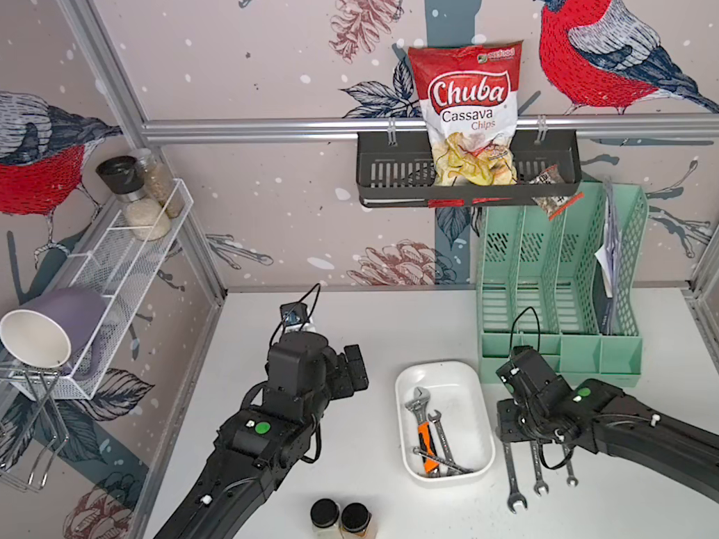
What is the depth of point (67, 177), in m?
0.798
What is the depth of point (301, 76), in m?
0.910
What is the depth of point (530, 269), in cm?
124.5
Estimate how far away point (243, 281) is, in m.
1.260
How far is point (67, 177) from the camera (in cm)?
79.8
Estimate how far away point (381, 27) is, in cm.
85.1
